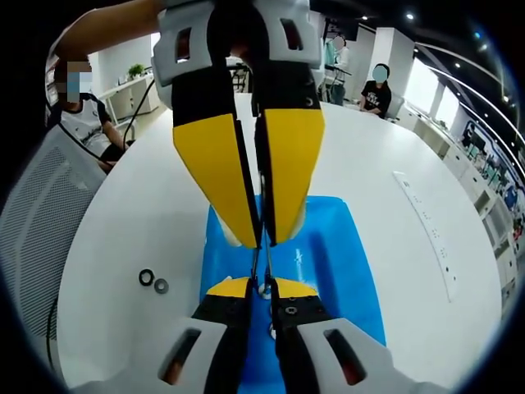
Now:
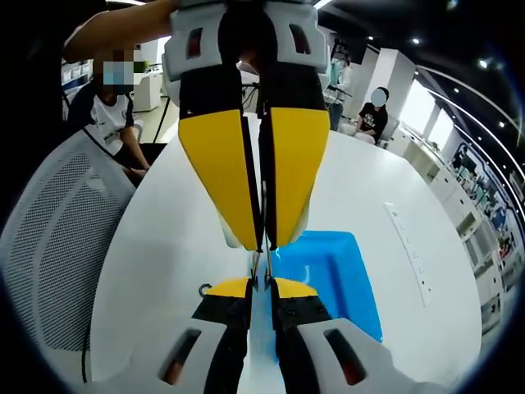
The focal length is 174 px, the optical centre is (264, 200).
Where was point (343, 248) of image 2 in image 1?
[331, 218]
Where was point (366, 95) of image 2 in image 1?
[367, 75]
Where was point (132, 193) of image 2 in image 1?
[104, 181]
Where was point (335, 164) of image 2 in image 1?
[330, 132]
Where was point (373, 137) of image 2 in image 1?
[378, 115]
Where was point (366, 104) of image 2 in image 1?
[367, 83]
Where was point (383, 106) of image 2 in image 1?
[385, 82]
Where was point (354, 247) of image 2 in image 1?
[347, 218]
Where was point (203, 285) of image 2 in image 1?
[148, 270]
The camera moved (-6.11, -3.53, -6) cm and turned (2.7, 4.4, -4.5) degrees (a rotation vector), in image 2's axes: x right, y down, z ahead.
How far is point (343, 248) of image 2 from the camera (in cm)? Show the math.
Match in image 1: (331, 218)
Lens distortion: too large to triangulate
Depth ≈ 22.8 cm
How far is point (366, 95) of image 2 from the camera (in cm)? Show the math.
Match in image 1: (367, 75)
Lens distortion: too large to triangulate
Depth ≈ 306.5 cm
